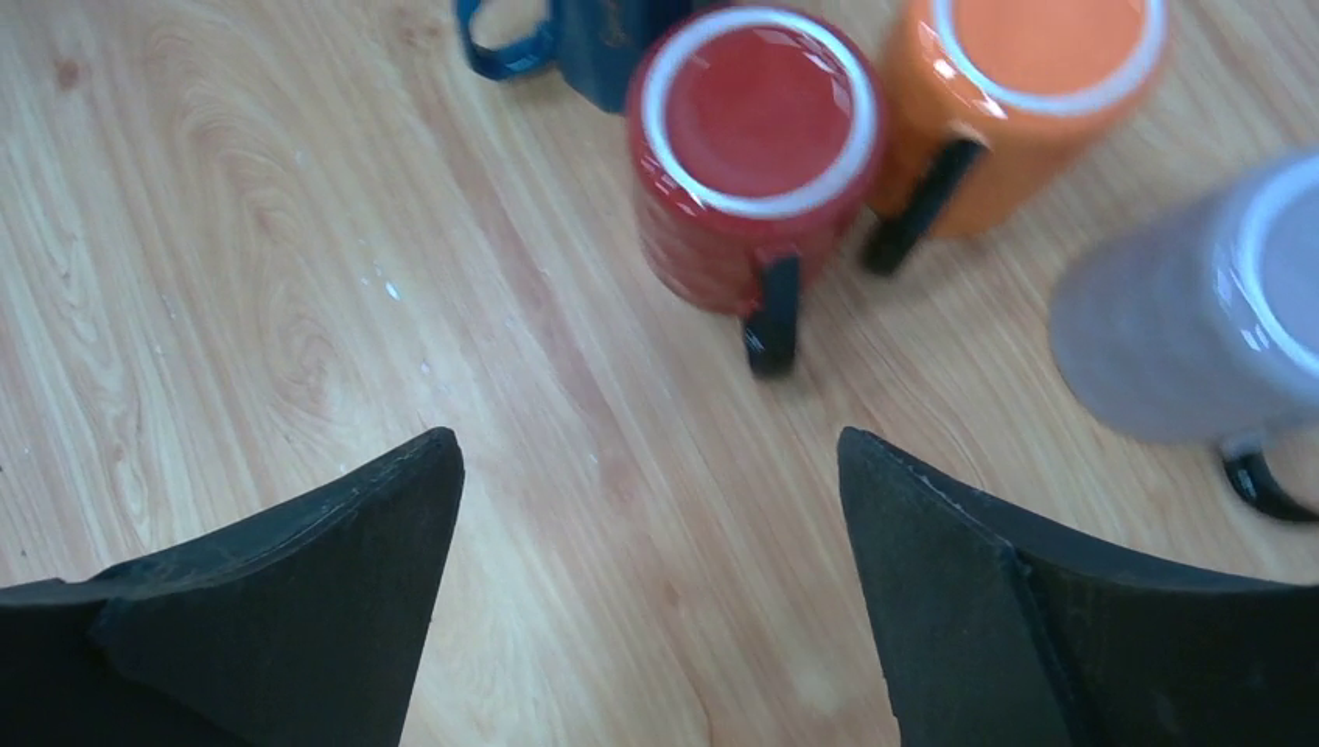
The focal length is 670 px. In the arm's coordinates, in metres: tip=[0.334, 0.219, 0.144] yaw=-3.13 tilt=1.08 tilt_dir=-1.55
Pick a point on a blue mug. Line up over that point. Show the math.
Blue mug: pixel (598, 35)
Where the gripper would land: (644, 475)
Offset right in the picture ≈ -0.016 m
Offset up in the picture ≈ 0.160 m
Picture right, in the arm's axes = (cos(yaw), sin(yaw)) = (cos(-3.13), sin(-3.13)) = (-1.000, -0.012)
Picture up, in the arm's axes = (-sin(yaw), cos(yaw)) = (0.012, -1.000)
Move = offset right · picture right + offset up · picture up = -0.016 · (-1.000, -0.012) + 0.160 · (0.012, -1.000) = (0.018, -0.160) m
Goal = tip + move = (0.334, 0.219) + (0.018, -0.160) = (0.352, 0.059) m
Length of the move = √(0.018² + (-0.160)²) = 0.161 m
Lined up before the move (within 0.02 m)? 0.161 ≥ 0.02, so no
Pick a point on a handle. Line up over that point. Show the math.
Handle: pixel (895, 237)
Where the gripper would land: (644, 475)
Offset right in the picture ≈ 0.090 m
Offset up in the picture ≈ 0.081 m
Picture right, in the arm's axes = (cos(yaw), sin(yaw)) = (cos(-3.13), sin(-3.13)) = (-1.000, -0.012)
Picture up, in the arm's axes = (-sin(yaw), cos(yaw)) = (0.012, -1.000)
Move = offset right · picture right + offset up · picture up = 0.090 · (-1.000, -0.012) + 0.081 · (0.012, -1.000) = (-0.089, -0.082) m
Goal = tip + move = (0.334, 0.219) + (-0.089, -0.082) = (0.245, 0.137) m
Length of the move = √((-0.089)² + (-0.082)²) = 0.121 m
Lined up before the move (within 0.02 m)? 0.121 ≥ 0.02, so no
